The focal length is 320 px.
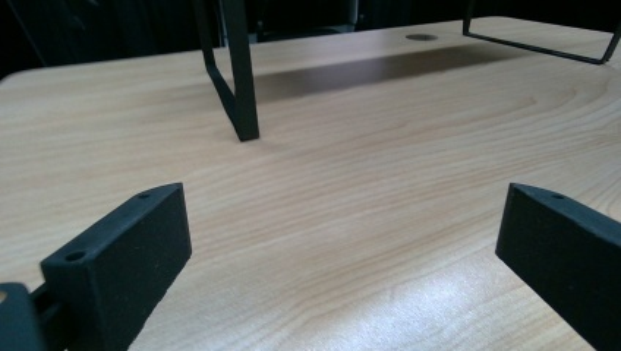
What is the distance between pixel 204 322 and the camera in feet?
0.51

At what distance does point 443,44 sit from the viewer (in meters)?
0.60

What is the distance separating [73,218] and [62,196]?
3.6cm

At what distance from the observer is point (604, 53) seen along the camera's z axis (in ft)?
1.70

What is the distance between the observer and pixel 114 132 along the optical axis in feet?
1.09

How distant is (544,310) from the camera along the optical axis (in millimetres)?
156

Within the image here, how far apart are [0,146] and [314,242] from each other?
0.34 metres

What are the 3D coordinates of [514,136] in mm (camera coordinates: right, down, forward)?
(195, -37, 301)

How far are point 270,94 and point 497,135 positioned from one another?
264 millimetres

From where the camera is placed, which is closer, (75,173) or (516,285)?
(516,285)

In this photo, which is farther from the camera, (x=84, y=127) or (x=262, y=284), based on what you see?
(x=84, y=127)

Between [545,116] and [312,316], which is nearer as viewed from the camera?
[312,316]

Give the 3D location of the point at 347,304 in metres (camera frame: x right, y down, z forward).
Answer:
(0.019, 0.066, 0.163)

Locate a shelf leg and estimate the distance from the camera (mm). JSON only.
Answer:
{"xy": [242, 72], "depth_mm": 279}

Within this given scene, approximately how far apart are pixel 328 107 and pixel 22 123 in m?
0.35

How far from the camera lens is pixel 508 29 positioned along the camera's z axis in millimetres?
689

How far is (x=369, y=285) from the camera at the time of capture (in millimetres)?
171

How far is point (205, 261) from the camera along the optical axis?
189 mm
